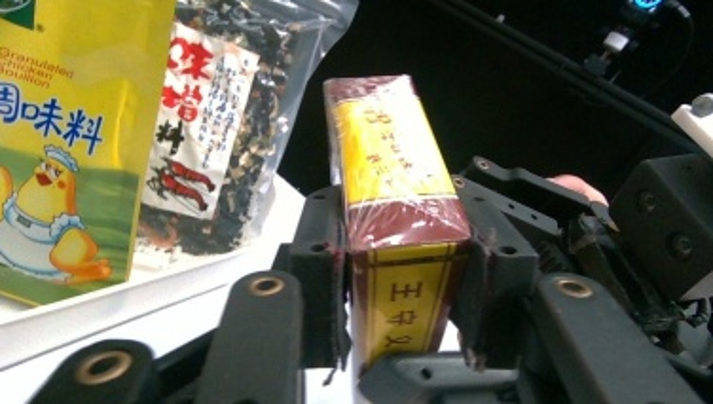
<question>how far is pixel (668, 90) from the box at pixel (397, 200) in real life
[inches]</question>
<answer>It's about 46.5 inches.</answer>
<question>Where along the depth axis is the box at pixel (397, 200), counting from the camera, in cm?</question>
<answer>Estimated at 8.6 centimeters.</answer>
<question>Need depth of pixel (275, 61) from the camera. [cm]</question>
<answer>That's 27.1 centimeters.</answer>
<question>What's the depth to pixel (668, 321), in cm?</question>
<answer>Somewhere near 14.0 centimeters.</answer>
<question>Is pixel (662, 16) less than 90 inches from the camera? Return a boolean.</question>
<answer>true</answer>
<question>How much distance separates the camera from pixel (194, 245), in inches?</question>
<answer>Its depth is about 11.9 inches.</answer>
